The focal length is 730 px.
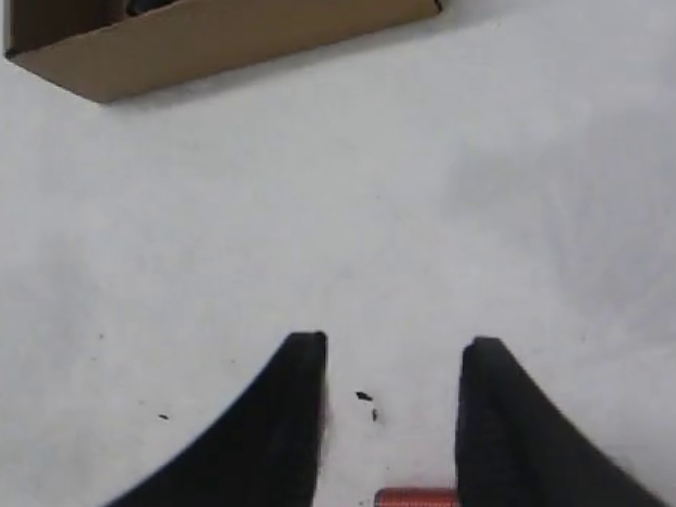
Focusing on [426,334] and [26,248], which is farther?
[26,248]

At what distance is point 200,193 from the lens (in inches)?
10.98

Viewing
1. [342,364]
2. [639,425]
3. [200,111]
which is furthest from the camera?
[200,111]

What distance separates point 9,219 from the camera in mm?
307

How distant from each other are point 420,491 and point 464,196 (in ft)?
0.312

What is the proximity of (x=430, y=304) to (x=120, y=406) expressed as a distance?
4.70 inches

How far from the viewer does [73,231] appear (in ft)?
0.969

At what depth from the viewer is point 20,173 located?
309 mm

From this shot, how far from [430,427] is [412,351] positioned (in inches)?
0.95

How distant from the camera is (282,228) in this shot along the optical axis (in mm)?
265

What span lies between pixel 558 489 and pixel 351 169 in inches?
7.55

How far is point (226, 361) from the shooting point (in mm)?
265

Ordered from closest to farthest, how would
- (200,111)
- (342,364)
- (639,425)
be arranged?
(639,425) → (342,364) → (200,111)

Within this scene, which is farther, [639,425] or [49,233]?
[49,233]

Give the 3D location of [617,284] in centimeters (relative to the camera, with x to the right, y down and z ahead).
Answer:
(8.6, 1.0, 22.3)

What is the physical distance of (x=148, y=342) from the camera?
0.907 feet

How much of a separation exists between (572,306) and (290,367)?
145mm

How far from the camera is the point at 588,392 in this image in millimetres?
221

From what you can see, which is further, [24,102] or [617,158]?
[24,102]

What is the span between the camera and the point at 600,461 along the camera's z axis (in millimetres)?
82

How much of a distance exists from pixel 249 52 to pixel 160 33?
0.108 ft

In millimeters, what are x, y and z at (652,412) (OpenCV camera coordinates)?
(93, 47, 214)

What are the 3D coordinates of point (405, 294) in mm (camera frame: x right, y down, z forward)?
(23, 14, 246)
